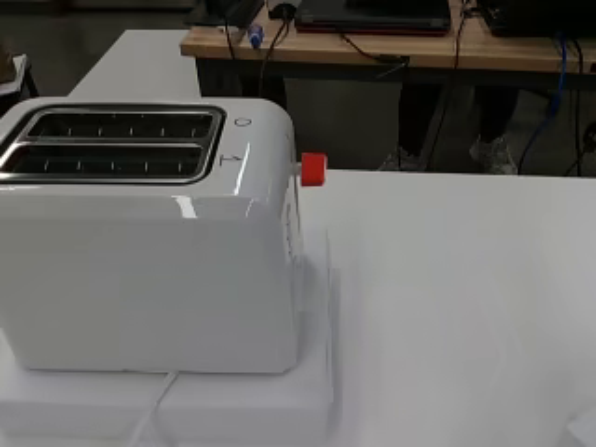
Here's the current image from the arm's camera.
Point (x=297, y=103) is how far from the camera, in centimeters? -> Point (x=297, y=103) has a depth from the camera of 271.2cm.
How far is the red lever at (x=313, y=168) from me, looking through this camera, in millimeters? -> The camera is separated from the red lever at (x=313, y=168) by 464mm.
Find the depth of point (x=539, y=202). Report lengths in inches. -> The depth of point (x=539, y=202) is 28.6in.
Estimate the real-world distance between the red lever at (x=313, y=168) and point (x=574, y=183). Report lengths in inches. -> Measured in 3D, the distance from the red lever at (x=313, y=168) to point (x=574, y=183) is 17.9in.
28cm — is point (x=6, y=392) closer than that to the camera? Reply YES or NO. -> NO
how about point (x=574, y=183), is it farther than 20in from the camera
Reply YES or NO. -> YES
